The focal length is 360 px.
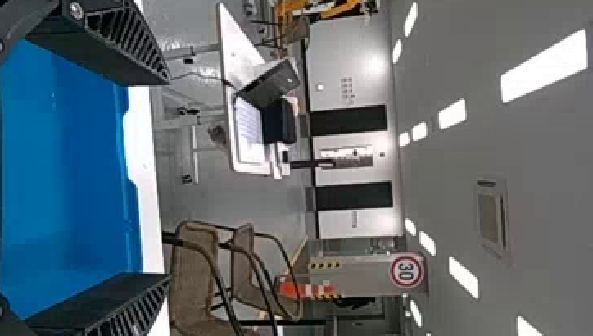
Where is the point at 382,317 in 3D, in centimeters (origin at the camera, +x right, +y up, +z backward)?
(241.7, -420.9, -987.5)

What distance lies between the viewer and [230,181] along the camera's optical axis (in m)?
3.462

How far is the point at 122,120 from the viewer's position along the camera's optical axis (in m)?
0.416

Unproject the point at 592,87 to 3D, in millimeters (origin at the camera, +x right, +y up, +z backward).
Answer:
(1941, 527, -2319)

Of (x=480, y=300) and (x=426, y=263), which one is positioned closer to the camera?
(x=480, y=300)

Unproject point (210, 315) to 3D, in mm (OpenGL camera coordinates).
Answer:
(-380, -651, -1549)

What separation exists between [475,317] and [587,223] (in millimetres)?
2892

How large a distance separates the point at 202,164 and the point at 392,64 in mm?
6758

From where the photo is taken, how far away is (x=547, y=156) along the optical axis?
2880 millimetres

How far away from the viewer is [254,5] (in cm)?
453.8

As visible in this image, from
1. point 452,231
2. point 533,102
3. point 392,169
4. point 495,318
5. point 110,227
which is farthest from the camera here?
point 392,169

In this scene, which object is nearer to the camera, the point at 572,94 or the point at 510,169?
the point at 572,94

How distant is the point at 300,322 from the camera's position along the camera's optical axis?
80.15 inches

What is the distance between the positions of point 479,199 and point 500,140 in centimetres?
88.2

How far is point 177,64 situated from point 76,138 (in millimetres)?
2281

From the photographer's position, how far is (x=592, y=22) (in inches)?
90.12

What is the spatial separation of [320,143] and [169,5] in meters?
6.575

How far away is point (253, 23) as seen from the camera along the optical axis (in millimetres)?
4633

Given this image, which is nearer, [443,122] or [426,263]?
[443,122]

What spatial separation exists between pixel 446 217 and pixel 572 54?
12.812ft

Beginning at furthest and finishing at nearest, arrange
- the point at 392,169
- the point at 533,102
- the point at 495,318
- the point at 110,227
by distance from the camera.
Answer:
1. the point at 392,169
2. the point at 495,318
3. the point at 533,102
4. the point at 110,227

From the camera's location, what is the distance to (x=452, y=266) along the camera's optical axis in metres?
5.608

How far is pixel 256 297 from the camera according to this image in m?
2.028
